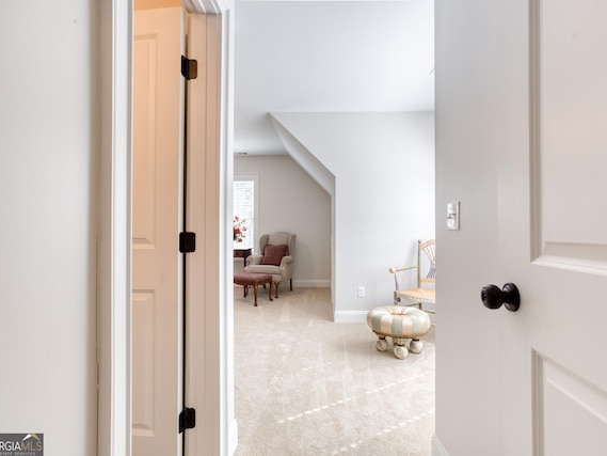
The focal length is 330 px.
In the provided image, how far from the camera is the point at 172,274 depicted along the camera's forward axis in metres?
1.42

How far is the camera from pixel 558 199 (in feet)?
2.03

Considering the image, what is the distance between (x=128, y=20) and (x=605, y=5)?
2.91 feet

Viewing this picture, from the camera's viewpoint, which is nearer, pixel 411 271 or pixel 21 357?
pixel 21 357

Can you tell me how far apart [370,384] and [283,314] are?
2093 millimetres

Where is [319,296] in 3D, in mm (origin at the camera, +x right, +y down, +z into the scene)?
(270, 1115, 5439)

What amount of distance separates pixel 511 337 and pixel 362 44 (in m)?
2.36

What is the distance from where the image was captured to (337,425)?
1.85m

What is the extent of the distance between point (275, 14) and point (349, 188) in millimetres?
2158

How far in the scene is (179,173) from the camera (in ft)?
4.74

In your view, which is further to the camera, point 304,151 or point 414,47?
point 304,151

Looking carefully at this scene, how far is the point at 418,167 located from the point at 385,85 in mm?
1119

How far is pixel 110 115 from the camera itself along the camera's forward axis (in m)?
0.66

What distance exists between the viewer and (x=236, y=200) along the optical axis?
6.44 metres

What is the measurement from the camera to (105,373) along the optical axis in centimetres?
66

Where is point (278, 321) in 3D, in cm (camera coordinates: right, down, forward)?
(-28, 111, 397)

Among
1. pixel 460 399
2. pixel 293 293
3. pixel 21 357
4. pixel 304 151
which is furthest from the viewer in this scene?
pixel 293 293

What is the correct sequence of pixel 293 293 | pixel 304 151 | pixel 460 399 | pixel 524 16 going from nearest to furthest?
pixel 524 16 → pixel 460 399 → pixel 304 151 → pixel 293 293

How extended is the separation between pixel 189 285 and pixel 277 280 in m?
3.85

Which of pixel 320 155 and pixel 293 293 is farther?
pixel 293 293

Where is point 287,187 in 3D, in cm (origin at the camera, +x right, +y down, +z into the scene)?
(-30, -78, 639)

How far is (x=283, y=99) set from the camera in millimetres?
3605

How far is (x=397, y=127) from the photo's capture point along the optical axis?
3.94 meters
